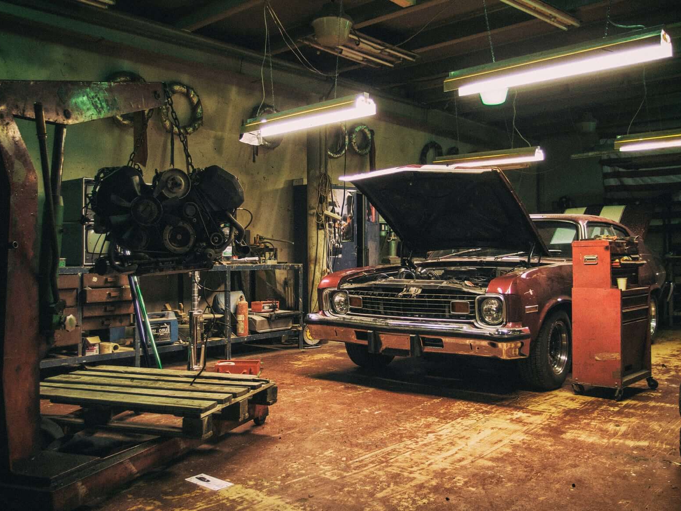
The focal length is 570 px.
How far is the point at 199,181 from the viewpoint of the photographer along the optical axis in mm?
3107

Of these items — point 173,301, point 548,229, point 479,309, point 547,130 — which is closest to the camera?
point 479,309

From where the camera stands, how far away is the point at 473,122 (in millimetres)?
12548

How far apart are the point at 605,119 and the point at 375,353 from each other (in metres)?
10.1

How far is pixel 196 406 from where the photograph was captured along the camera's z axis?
3078 millimetres

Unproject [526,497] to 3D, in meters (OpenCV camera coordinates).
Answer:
(0.88, 1.15, 2.73)

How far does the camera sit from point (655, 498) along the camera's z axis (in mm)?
2708

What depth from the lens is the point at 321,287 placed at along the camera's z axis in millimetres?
5436

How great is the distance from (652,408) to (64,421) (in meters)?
4.12

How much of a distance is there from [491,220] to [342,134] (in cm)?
461

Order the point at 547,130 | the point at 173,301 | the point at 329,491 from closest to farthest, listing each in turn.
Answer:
the point at 329,491 < the point at 173,301 < the point at 547,130

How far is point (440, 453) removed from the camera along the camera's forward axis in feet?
10.9

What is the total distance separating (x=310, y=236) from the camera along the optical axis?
8105mm

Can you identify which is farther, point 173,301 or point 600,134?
point 600,134

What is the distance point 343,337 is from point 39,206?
3557mm

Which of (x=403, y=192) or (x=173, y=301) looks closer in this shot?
(x=403, y=192)

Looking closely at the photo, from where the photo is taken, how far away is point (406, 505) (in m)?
2.64

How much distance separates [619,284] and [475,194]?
1.33m

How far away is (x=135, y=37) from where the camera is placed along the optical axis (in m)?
6.68

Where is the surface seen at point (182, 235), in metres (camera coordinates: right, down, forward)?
(-0.85, -0.11, 3.05)

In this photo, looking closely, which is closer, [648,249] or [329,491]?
[329,491]

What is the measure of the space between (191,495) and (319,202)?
5.79 m

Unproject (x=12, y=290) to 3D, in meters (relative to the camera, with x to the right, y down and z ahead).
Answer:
(-1.42, 0.15, 2.47)
